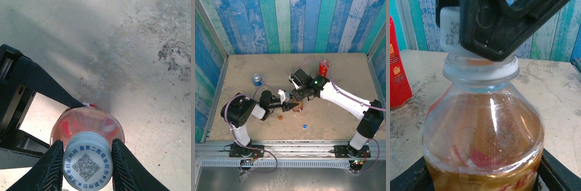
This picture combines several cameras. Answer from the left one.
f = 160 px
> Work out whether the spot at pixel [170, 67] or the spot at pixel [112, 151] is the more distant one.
the spot at pixel [170, 67]
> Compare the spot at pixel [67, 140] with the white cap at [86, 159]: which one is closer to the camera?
the white cap at [86, 159]
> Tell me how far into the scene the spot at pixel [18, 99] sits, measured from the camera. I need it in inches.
5.3 inches
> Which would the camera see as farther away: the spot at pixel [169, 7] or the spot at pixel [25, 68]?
the spot at pixel [169, 7]
